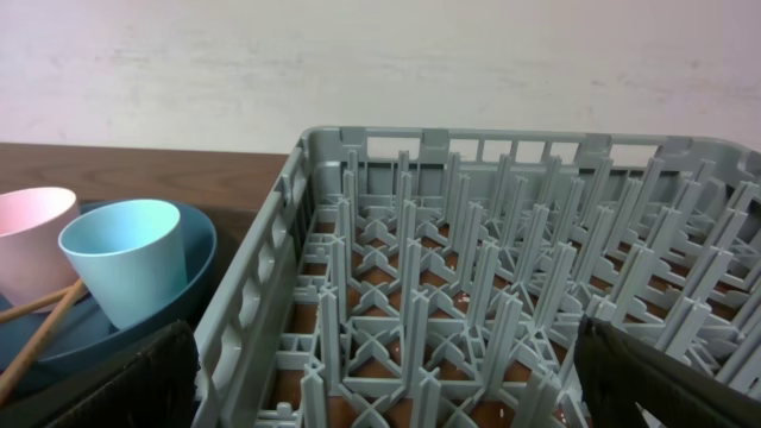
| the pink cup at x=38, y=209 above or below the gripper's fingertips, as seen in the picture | above |
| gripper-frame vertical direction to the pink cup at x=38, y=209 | down |
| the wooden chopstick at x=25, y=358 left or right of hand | left |
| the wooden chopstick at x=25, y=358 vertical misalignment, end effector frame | 0.09 m down |
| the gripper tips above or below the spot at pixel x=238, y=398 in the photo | above |
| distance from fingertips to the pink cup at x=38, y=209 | 0.35 m |
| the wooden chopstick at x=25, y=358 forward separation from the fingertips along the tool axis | 0.09 m |
